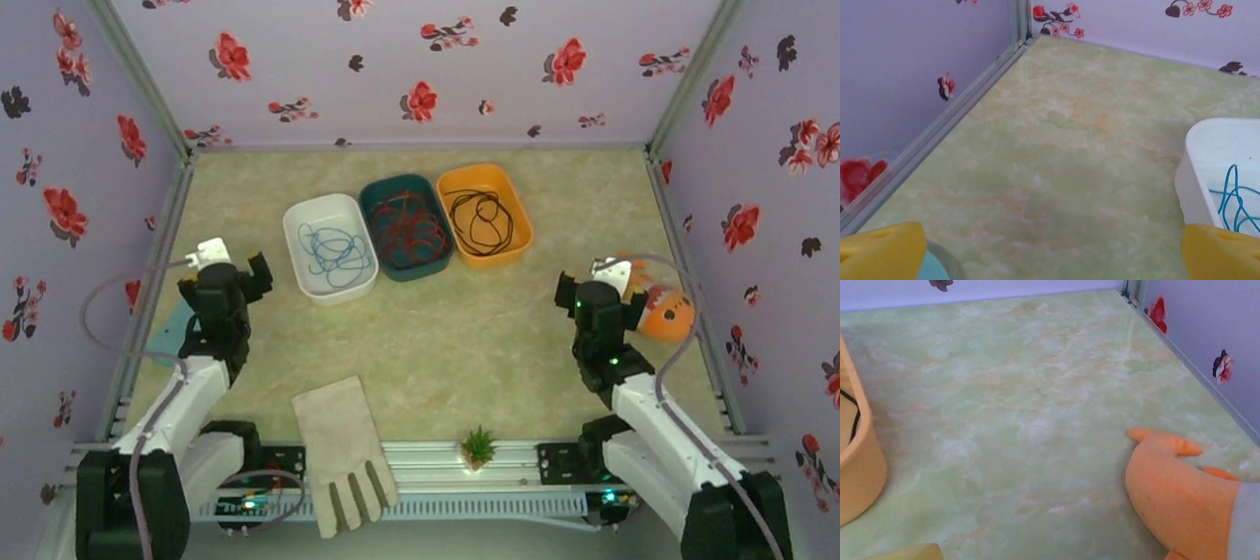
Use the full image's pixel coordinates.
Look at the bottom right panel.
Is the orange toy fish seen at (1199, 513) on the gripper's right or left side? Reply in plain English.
In this image, the orange toy fish seen at (1199, 513) sits on the gripper's right.
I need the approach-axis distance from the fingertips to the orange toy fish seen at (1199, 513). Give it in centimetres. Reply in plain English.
Along the tool axis, the orange toy fish seen at (1199, 513) sits beyond the tool tip by 7.9 cm.
